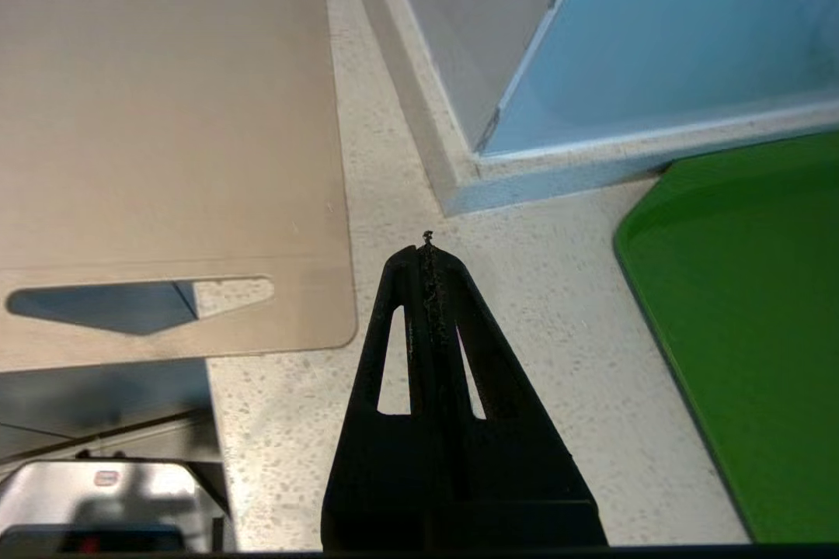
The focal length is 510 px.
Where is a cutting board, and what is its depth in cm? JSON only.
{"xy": [140, 171], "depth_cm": 32.6}
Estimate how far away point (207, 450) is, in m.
1.030
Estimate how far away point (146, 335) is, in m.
0.314
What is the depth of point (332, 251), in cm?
32.0
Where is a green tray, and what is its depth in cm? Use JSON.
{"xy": [744, 235], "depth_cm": 36.5}
